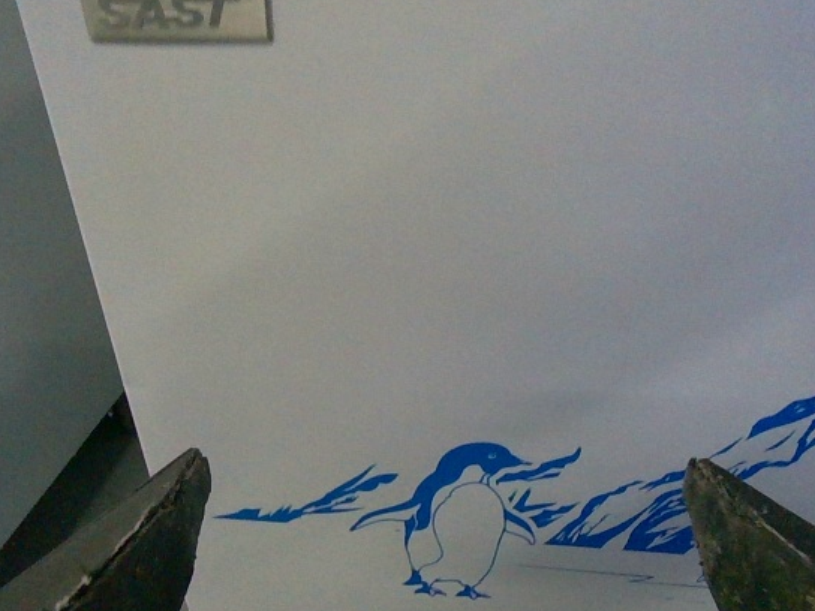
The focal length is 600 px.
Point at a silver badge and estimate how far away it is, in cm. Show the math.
Location: (176, 9)
Edges: (84, 12), (270, 12)
Size in the image = 270 − 84 = 186 px
Actual size ≈ 6.9 cm
Depth = focal length × actual size / size in the image = 600 × 6.9 / 186 = 22.3 cm
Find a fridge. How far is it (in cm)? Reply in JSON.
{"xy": [513, 282], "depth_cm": 25.8}
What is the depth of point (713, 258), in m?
0.248
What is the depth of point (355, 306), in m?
0.271
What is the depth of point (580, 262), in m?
0.252
